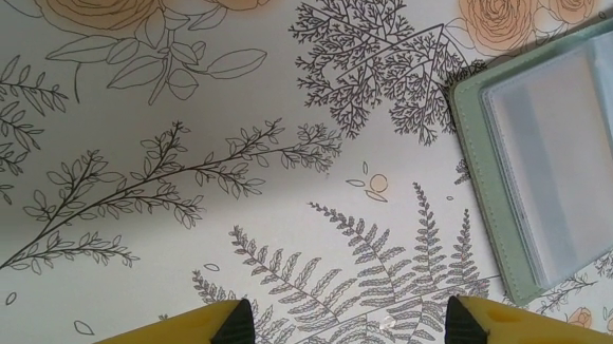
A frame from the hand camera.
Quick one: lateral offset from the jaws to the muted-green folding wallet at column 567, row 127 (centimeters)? 9.6cm to the right
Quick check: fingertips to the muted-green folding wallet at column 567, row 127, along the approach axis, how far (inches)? 3.9in
